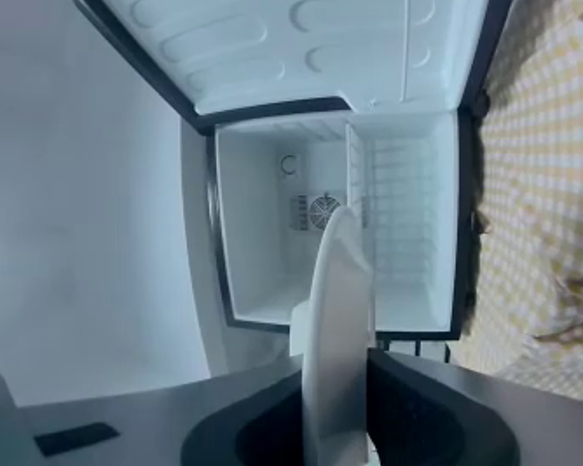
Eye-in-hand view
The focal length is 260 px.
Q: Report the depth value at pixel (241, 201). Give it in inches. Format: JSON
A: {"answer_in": 21.8}
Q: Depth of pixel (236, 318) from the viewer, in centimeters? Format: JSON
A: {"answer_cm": 54.4}
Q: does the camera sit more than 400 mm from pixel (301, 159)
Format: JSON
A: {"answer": true}
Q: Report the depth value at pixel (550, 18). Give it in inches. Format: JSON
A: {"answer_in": 4.6}
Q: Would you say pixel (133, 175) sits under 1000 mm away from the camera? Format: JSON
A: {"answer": false}
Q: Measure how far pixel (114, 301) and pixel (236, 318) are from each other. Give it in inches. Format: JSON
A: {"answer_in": 81.9}
